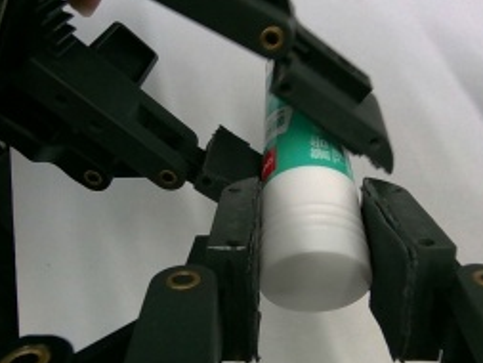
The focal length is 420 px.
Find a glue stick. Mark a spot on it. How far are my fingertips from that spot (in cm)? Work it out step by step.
Where the fingertips would meet: at (306, 209), depth ~ 11.2 cm
Glue stick: at (315, 260), depth ~ 7.5 cm
Forward = object depth - fingertip depth = 7.5 - 11.2 = -3.7 cm
Right of the fingertips ~ -0.1 cm
Down from the fingertips ~ 0.7 cm
Total distance = sqrt(forward**2 + right**2 + down**2) = sqrt((-3.7)**2 + (-0.1)**2 + 0.7**2) = 3.8 cm
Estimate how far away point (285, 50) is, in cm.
9.8
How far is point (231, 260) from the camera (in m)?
0.068
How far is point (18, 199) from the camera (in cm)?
20.6
